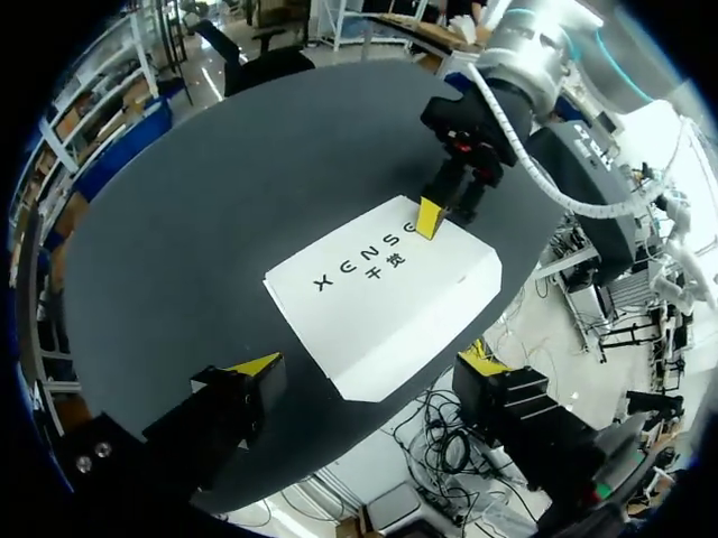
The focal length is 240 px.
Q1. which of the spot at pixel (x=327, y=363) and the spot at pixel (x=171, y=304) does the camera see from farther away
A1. spot at pixel (x=171, y=304)

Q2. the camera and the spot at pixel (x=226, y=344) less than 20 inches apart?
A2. yes

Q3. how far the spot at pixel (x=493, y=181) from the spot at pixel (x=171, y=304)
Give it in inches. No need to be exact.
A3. 18

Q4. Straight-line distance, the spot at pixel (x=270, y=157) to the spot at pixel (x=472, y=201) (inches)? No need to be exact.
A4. 12

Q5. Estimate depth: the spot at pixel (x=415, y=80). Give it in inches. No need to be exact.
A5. 19

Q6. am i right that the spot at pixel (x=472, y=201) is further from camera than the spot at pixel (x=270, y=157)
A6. no

